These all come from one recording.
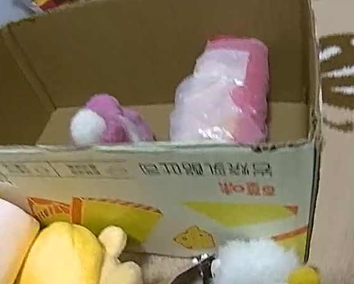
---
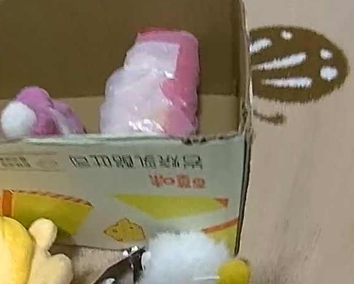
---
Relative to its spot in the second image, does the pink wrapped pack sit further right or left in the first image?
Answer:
right
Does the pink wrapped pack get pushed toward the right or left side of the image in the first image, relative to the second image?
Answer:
right
